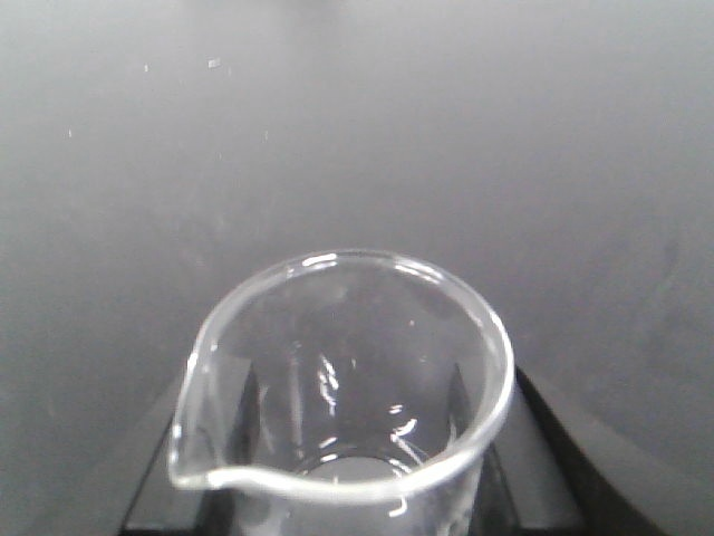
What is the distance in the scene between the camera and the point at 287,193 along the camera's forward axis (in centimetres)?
25.7

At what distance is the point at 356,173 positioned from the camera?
0.27 m

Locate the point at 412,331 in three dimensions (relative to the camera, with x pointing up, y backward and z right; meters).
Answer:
(-0.017, -0.116, 0.012)

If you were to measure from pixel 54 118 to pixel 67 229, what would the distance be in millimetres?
133

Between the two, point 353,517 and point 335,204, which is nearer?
point 353,517

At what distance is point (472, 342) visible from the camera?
105 mm

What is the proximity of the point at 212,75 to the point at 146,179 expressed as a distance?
0.13 m

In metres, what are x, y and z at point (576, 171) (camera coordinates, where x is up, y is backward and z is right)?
(0.036, -0.250, 0.099)

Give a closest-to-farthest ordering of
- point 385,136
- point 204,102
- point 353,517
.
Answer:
point 353,517 → point 385,136 → point 204,102

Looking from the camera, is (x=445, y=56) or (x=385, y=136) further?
(x=445, y=56)

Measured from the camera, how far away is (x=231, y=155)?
288mm

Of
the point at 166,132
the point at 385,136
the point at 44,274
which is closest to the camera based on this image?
the point at 44,274

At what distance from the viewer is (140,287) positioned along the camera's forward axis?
215 millimetres

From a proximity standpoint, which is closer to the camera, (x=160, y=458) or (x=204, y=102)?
(x=160, y=458)

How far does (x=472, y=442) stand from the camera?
3.12 inches

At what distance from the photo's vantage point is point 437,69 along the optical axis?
34.7cm

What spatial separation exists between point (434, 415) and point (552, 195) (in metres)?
0.15

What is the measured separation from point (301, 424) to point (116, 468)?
5.3cm

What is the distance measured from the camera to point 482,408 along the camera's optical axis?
9.0 centimetres

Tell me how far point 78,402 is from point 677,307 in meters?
0.20

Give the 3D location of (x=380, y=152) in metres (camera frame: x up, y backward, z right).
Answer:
(0.050, -0.278, 0.012)

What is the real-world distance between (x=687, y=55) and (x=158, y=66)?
0.35 meters

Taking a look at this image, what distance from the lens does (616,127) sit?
0.906ft
